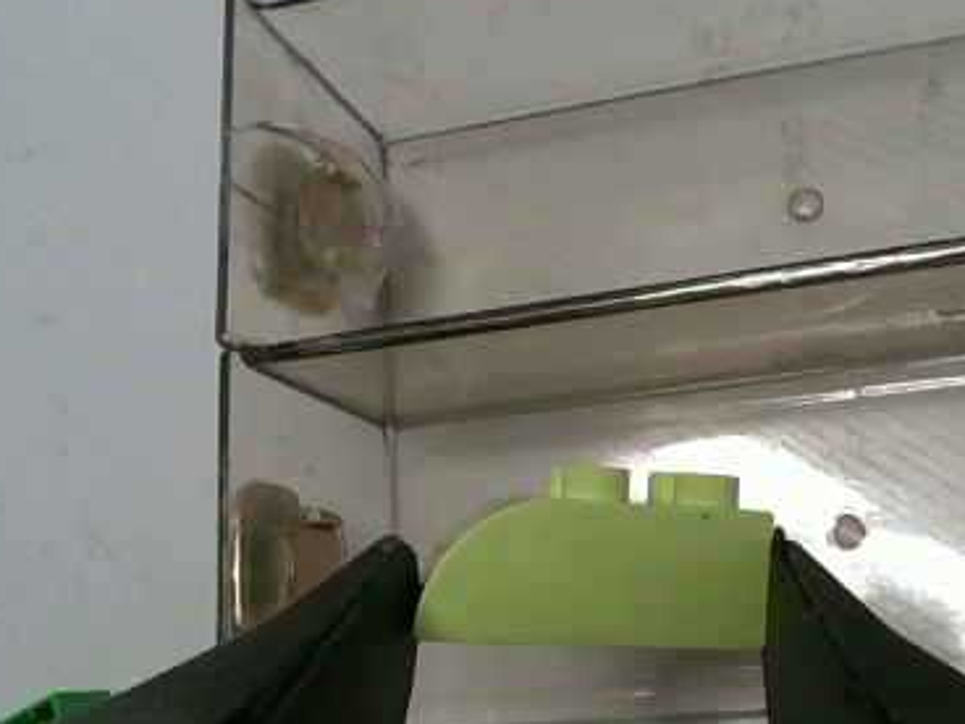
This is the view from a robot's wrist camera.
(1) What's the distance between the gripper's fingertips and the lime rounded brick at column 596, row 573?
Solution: The straight-line distance between the gripper tips and the lime rounded brick at column 596, row 573 is 0.012 m.
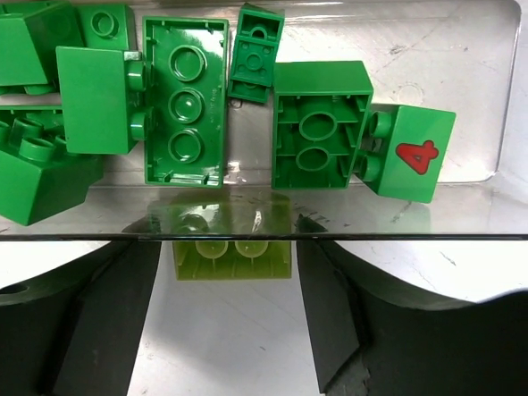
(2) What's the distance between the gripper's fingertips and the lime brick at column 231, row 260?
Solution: The straight-line distance between the gripper tips and the lime brick at column 231, row 260 is 0.014 m.
